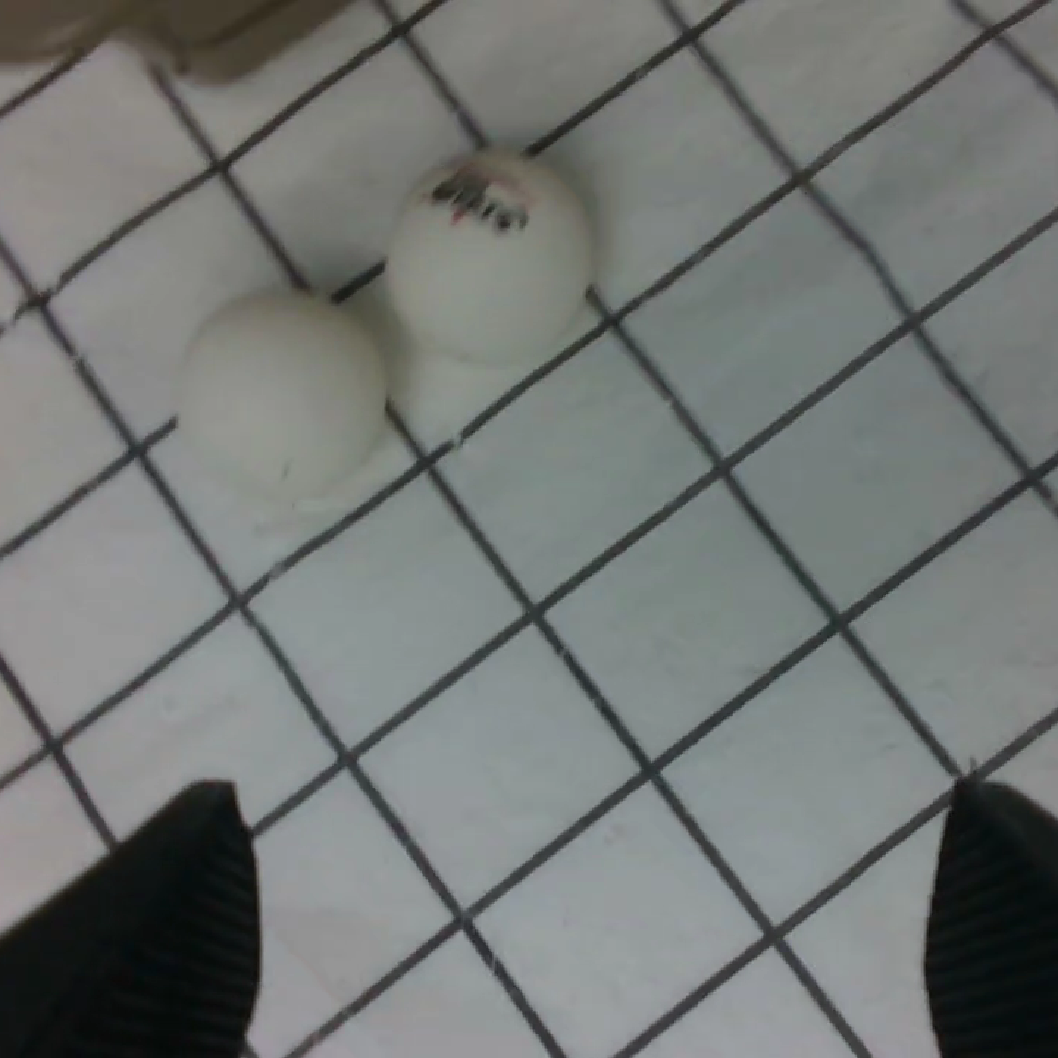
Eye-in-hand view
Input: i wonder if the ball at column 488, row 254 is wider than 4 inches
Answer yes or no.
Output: no
